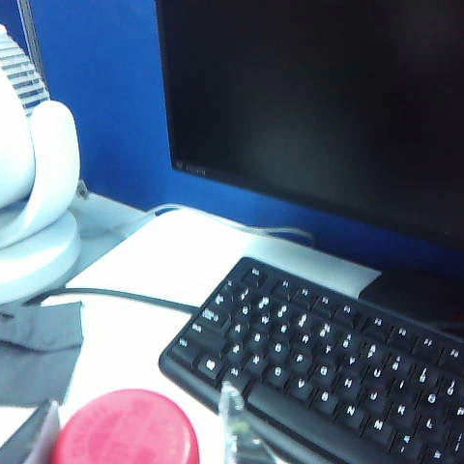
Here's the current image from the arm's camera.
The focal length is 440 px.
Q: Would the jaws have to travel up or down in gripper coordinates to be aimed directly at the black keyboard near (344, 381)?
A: Go down.
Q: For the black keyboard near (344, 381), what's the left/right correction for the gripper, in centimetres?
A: It's 13.1 centimetres to the right.
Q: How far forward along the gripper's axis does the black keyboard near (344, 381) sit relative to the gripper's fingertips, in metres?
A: The black keyboard near (344, 381): 0.167 metres.
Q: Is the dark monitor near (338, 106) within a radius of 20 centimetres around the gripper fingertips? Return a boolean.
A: False
